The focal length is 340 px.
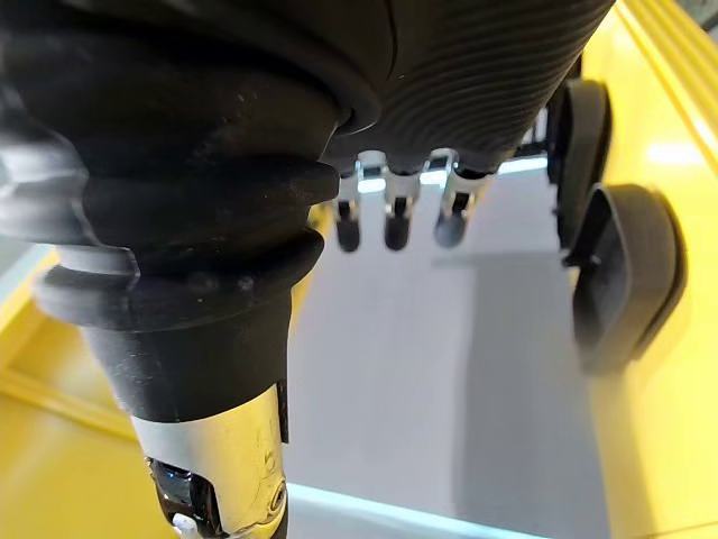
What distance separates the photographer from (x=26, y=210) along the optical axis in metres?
0.047

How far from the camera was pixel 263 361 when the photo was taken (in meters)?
0.076

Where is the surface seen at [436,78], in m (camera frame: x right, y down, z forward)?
(0.019, -0.046, 0.076)

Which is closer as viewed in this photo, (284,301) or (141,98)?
(141,98)

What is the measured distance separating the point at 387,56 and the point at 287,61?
0.81 inches

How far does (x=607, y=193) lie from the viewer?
11.87 inches

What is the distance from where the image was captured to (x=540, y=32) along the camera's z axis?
66mm

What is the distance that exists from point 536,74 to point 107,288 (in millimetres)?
96

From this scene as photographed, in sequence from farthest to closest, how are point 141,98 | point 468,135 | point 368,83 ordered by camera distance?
1. point 468,135
2. point 368,83
3. point 141,98

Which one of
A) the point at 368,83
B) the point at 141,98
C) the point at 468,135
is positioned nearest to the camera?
the point at 141,98

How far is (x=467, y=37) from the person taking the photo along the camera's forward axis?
0.065 meters

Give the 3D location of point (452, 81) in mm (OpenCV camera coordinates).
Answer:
(23, -46, 78)

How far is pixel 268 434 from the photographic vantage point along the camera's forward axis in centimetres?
8.6

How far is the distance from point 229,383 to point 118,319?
2.7 cm

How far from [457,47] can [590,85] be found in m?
0.494

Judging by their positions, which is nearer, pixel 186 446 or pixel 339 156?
pixel 186 446

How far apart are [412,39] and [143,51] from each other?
47 mm

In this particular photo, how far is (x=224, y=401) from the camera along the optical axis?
0.250 ft

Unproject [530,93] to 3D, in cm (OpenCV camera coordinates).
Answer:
(4.3, -4.6, 8.2)

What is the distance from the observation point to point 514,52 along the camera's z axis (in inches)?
2.76

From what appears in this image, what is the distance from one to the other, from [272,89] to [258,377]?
58 millimetres

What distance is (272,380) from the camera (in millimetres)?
81

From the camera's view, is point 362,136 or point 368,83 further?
point 362,136
